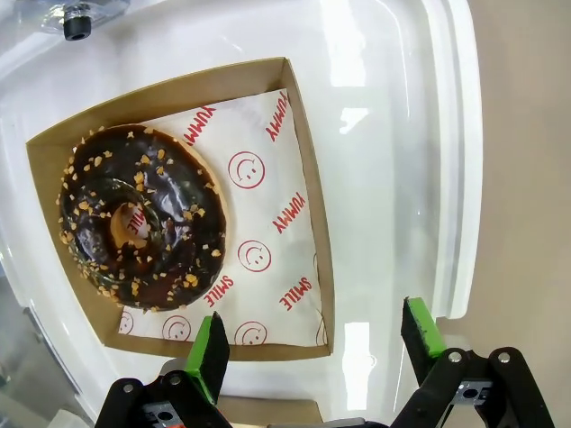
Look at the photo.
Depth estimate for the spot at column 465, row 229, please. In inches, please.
approximately 5.0 inches
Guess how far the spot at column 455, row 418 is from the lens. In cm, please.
approximately 20.8 centimetres
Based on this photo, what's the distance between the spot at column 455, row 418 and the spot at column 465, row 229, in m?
approximately 0.194 metres
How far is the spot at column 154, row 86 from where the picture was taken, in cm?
approximately 11.9 centimetres
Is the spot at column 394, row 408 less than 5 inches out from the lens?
no
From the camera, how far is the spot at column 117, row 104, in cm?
approximately 12.5 centimetres
